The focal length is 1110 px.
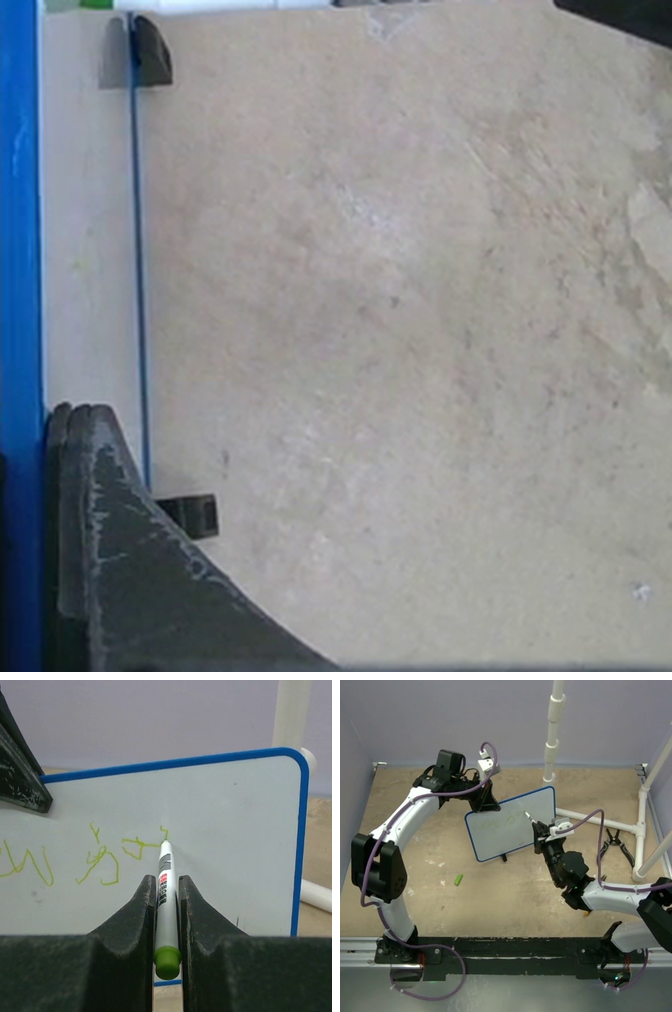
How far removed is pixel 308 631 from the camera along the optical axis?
0.367m

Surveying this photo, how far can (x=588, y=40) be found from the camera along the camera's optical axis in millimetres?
453

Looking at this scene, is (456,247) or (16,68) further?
(456,247)

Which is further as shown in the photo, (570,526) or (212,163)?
(570,526)

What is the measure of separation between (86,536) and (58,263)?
49 mm

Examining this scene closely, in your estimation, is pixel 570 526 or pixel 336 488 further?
pixel 570 526

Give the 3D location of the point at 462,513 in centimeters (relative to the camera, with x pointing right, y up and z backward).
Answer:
(4.0, -5.9, -39.7)

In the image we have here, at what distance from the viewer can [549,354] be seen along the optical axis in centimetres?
42.2

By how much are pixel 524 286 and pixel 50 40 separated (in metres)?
0.301

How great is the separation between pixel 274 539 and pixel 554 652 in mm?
107

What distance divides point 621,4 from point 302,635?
0.236 m

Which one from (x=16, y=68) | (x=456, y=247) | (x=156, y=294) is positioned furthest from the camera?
(x=456, y=247)

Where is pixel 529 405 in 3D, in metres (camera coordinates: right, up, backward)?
(0.065, -0.024, -0.415)

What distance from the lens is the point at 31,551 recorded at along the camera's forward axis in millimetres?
118

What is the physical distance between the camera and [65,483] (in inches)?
4.68

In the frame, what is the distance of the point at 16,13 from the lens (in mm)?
130

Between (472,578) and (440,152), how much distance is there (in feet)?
0.489

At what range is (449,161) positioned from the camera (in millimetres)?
417

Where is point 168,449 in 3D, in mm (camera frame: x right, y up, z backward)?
(-54, -36, -355)

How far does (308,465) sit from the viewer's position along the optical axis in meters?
0.375

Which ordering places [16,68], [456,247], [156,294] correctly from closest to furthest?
[16,68]
[156,294]
[456,247]

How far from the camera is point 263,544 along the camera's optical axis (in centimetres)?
36.5

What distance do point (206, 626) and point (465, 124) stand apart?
0.357 meters
